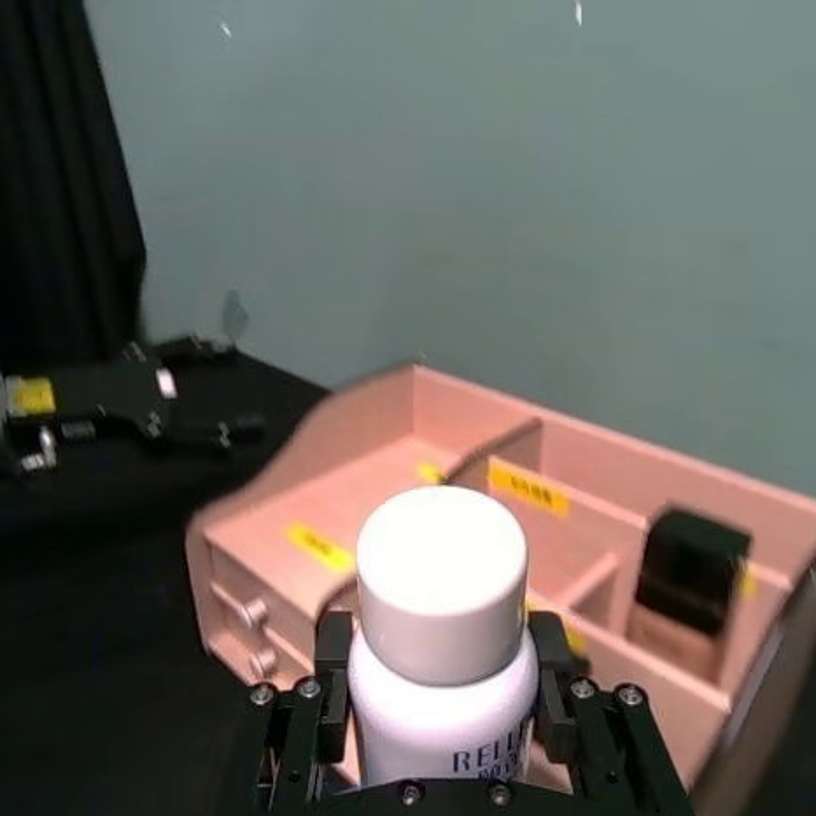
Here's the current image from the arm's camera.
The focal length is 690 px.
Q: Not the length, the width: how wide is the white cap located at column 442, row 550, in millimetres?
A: 31 millimetres
